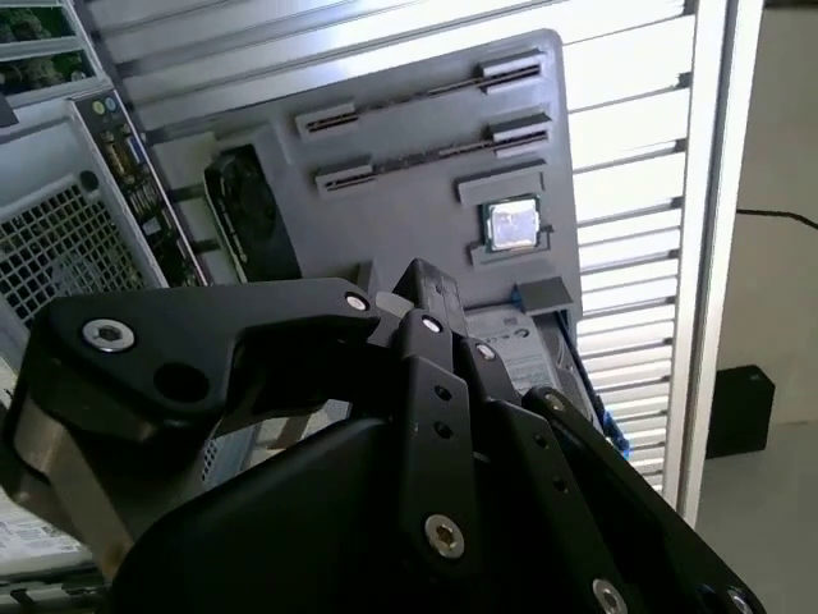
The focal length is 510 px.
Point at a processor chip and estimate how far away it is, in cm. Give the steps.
Location: (513, 220)
Edge pixels: (486, 227), (538, 221)
Size in the image = √((538 − 486)² + (227 − 221)²) = 52 px
Actual size ≈ 3.4 cm
Depth = focal length × actual size / size in the image = 510 × 3.4 / 52 = 33.3 cm
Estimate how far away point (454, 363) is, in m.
0.123
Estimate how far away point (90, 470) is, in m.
0.063
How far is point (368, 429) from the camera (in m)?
0.084
